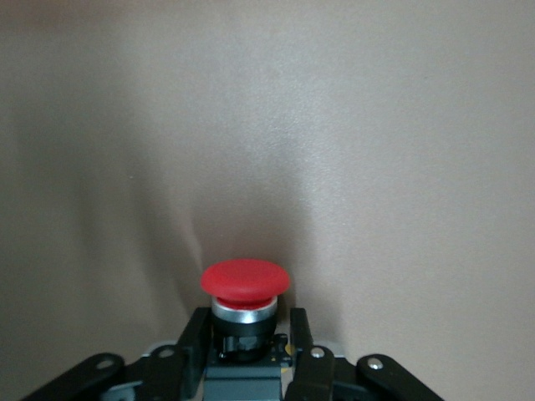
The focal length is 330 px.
Q: How long is the red button at its longest point? A rough figure will do. Tell me briefly.
A: A ruler laid along the red button would read about 4 centimeters.
